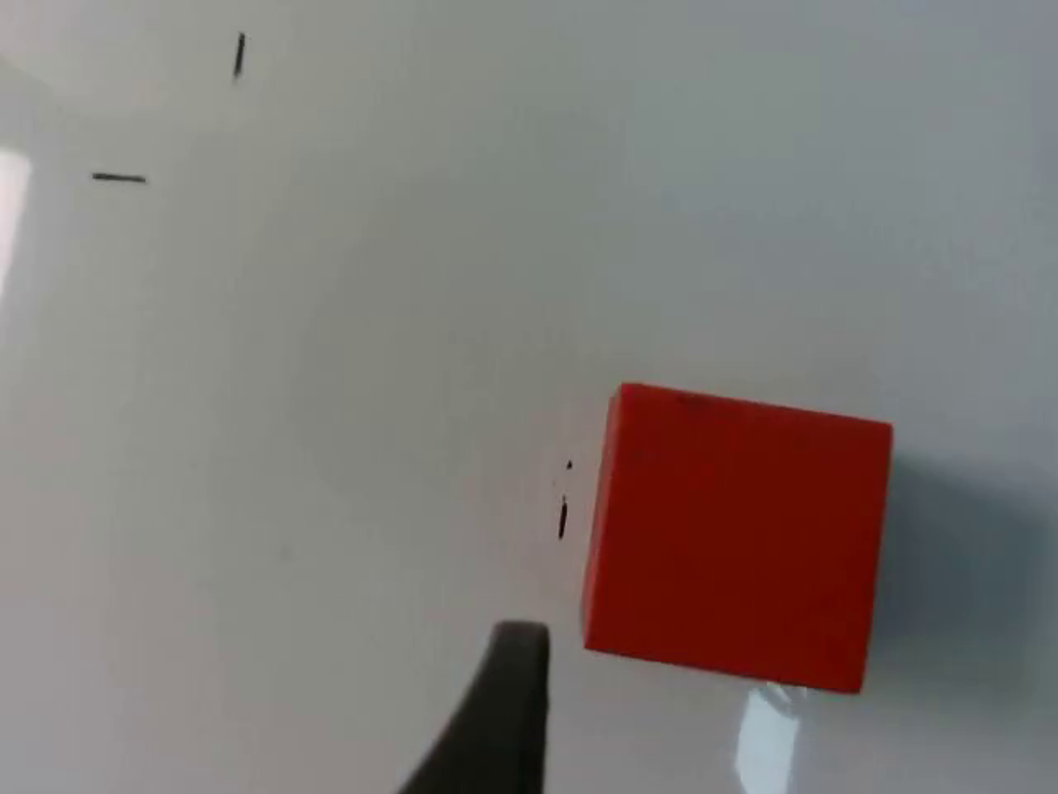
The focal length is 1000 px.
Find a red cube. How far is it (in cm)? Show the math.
Pixel: (736, 536)
Edges: (717, 668), (758, 403)
Size in pixels = √((758 - 717)² + (668 - 403)²) = 268 px
Physical size ≈ 4.7 cm
Distance from the camera = focal length × physical size / size in pixels = 1000 × 4.7 / 268 = 17.5 cm
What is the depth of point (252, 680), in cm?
23.4
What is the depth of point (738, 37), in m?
0.239
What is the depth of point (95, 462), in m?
0.240
